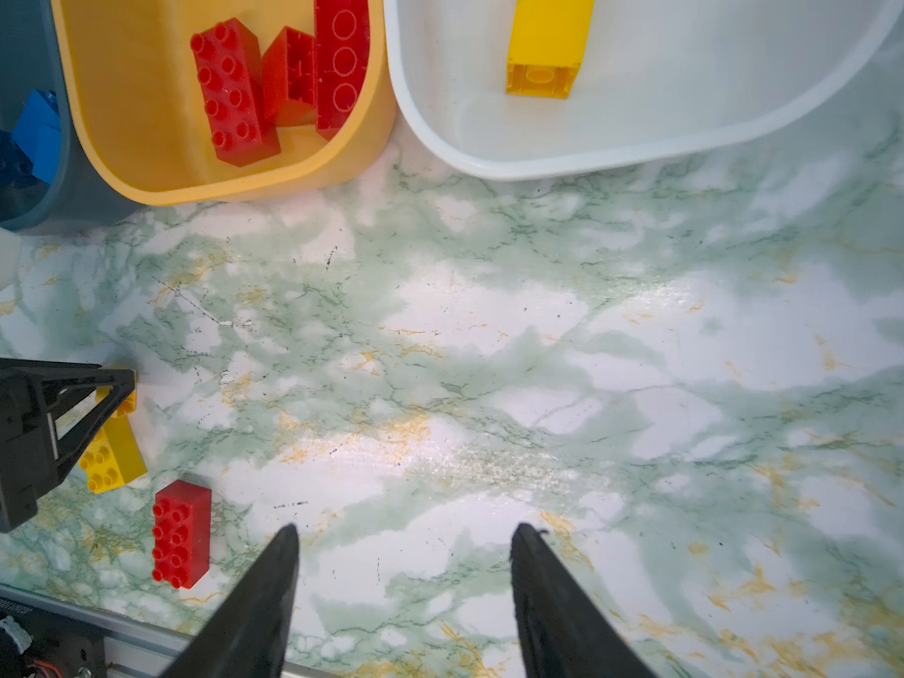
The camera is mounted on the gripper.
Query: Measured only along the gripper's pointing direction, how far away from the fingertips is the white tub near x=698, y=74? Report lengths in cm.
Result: 14.6 centimeters
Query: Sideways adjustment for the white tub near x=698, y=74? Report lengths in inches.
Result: right 5.6 inches
